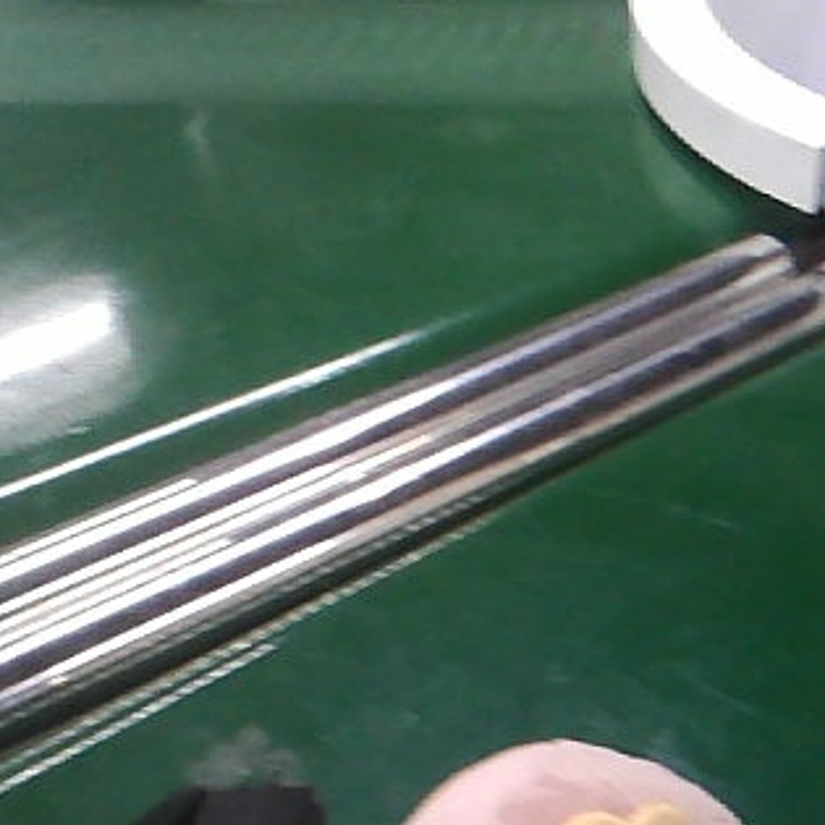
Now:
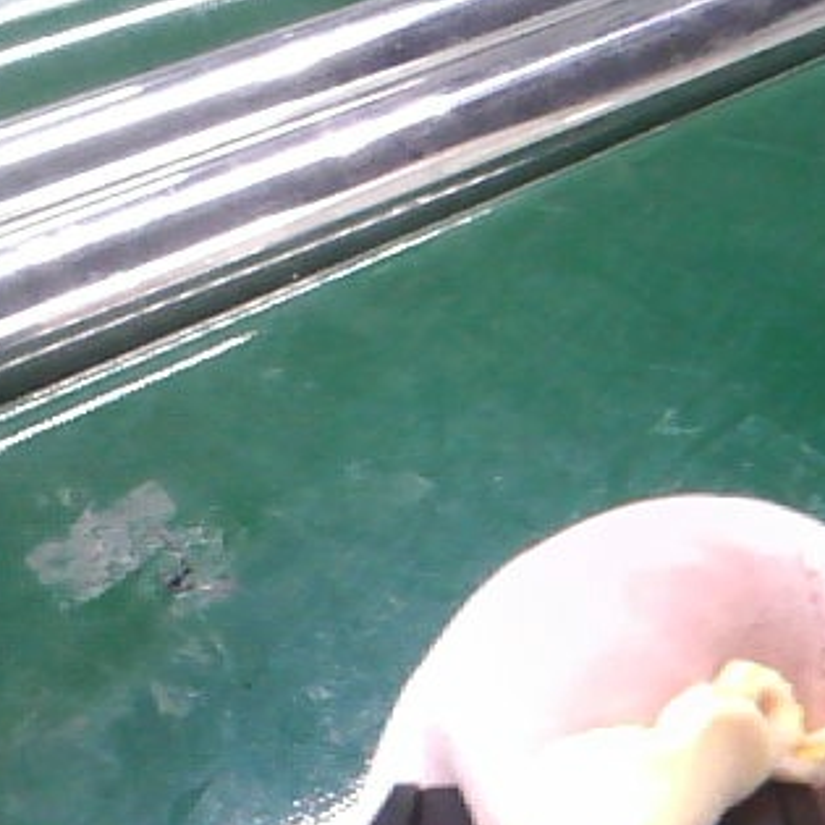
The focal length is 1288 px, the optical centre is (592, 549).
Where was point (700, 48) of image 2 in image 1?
[576, 424]
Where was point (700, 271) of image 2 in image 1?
[575, 577]
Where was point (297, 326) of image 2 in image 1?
[331, 623]
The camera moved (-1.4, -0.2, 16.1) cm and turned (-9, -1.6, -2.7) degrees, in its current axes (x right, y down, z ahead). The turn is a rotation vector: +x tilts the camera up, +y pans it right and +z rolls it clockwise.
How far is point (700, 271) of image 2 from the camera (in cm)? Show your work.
Same point in image 1: (575, 577)
Lens distortion: small
Without the rotation = (575, 577) rotated by (9, 1.6, 2.7) degrees = (615, 374)
Shift in y = 374 − 271 = 103 px
Pixels from centre = 374 − 549 = -175 px
Depth = (focal length × move down − pixels from centre × move ahead) ÷ shift = (1288 × (-0.2) − (-175) × 16.1) ÷ 103 = (-257.6 − (-2817.5)) ÷ 103 = 2559.9 ÷ 103 = 24.9 cm
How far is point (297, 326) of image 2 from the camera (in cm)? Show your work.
Same point in image 1: (331, 623)
Lens distortion: small
Without the rotation = (331, 623) rotated by (9, 1.6, 2.7) degrees = (369, 409)
Shift in y = 409 − 326 = 83 px
Pixels from centre = 409 − 549 = -140 px
Depth = (focal length × move down − pixels from centre × move ahead) ÷ shift = (1288 × (-0.2) − (-140) × 16.1) ÷ 83 = (-257.6 − (-2254)) ÷ 83 = 1996.4 ÷ 83 = 24.1 cm
